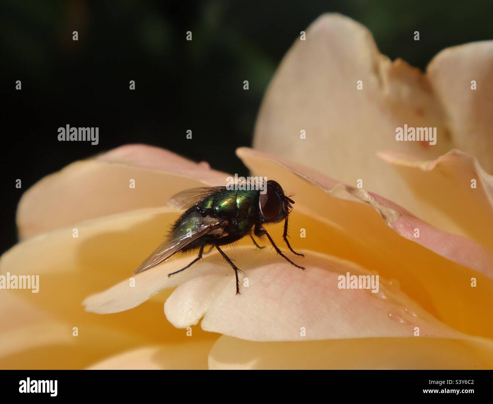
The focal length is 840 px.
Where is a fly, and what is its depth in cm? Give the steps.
Position in the image: (223, 222)
Endpoints: (135, 269), (294, 202)
Span in the image = sqrt((294 - 135)^2 + (269 - 202)^2) = 173 px
True span ≈ 1.0 cm
Depth = focal length * true span / span in the image = 840 * 1.0 / 173 = 4.9 cm
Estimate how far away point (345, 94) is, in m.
0.053
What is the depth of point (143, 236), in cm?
4.7
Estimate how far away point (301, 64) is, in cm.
5.6
